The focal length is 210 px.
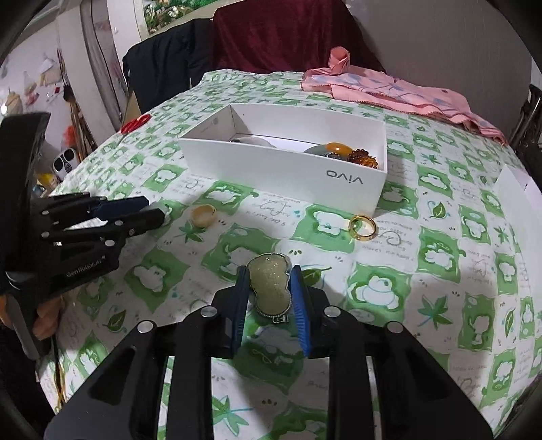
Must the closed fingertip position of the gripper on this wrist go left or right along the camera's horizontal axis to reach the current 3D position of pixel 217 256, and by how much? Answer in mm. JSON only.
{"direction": "left", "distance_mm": 37}

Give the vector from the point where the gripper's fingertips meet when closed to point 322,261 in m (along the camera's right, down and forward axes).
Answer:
(0.034, -0.011, 0.002)

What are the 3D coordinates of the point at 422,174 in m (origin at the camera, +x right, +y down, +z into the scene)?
(0.165, -0.051, 0.176)

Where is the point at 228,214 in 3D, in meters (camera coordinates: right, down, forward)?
(-0.033, -0.006, 0.167)

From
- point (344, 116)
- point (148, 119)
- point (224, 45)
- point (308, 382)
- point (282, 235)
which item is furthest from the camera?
point (224, 45)

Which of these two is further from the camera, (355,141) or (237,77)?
(237,77)

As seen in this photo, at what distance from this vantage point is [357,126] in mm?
183

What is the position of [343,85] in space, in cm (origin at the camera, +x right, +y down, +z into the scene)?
(14.4, -26.5, 32.2)

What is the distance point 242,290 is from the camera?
9.7 centimetres

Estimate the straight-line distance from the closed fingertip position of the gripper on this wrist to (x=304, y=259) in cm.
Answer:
2.6

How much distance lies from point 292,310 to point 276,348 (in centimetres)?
2.4

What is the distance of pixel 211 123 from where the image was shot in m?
0.21

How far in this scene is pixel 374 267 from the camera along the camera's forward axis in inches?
4.83

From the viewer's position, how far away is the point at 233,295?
92 millimetres

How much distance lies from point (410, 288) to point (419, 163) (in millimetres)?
159

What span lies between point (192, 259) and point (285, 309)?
0.248 feet

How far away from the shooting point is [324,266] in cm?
12.9

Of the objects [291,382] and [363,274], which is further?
[363,274]

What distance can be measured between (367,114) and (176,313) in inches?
14.07

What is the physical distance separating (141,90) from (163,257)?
1072mm

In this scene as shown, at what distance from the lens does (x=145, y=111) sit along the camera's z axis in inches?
32.45

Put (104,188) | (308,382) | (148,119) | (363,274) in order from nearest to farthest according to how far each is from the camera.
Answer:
(308,382) → (363,274) → (104,188) → (148,119)

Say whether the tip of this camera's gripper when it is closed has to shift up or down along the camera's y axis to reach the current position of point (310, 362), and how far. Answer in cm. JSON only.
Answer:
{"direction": "down", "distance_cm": 3.9}

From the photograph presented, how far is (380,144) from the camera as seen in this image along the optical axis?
6.63 inches

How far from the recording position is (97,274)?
3.52 inches

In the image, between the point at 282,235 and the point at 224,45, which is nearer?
the point at 282,235

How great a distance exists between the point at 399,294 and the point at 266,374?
93mm
